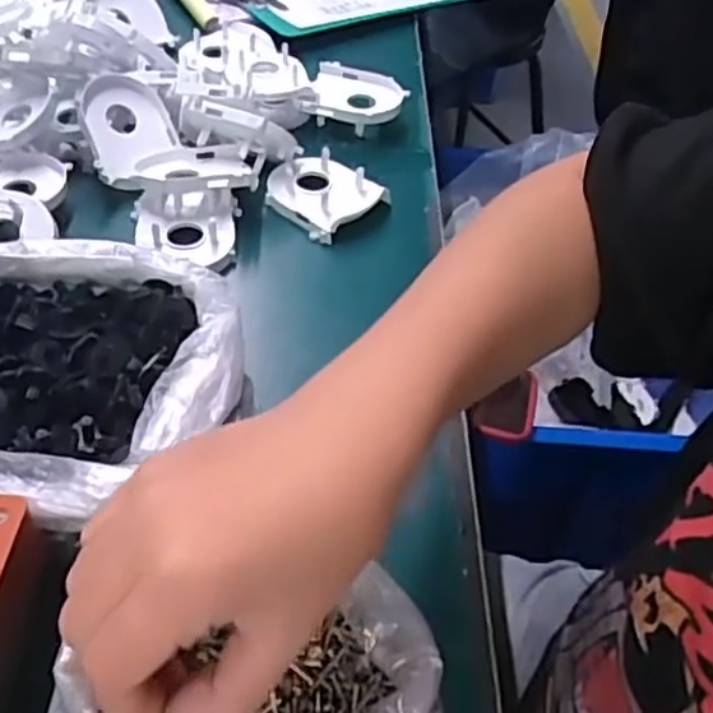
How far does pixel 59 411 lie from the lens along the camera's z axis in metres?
0.385

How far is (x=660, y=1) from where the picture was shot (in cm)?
89.4

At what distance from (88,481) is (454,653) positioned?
170 millimetres

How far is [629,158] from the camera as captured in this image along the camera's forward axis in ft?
1.162

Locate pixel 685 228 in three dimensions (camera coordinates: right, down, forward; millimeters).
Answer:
(127, -51, 318)

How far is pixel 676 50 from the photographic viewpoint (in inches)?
36.89

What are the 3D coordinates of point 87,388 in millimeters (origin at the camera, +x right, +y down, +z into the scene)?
(-130, 14, 383)

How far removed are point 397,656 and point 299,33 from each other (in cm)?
57.7

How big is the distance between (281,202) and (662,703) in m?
0.385

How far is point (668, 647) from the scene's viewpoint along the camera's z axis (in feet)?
0.917

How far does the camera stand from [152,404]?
0.361m

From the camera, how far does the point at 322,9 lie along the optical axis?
2.418 ft

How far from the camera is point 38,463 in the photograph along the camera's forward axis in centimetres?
33.5

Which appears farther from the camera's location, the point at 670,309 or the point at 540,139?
the point at 540,139

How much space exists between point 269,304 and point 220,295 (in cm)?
8.9

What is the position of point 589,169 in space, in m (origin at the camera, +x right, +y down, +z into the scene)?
(0.105, -0.086, 0.363)

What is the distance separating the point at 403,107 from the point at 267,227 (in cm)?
15.8

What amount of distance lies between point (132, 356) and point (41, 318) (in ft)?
0.170

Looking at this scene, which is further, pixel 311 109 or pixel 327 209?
pixel 311 109

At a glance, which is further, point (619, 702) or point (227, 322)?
point (227, 322)

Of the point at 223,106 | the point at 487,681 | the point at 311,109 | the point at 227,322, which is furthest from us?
the point at 311,109

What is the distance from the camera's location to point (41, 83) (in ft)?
1.788

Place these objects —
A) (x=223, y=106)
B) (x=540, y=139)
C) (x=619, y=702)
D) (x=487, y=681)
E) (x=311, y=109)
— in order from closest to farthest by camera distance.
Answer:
(x=619, y=702) → (x=487, y=681) → (x=223, y=106) → (x=311, y=109) → (x=540, y=139)
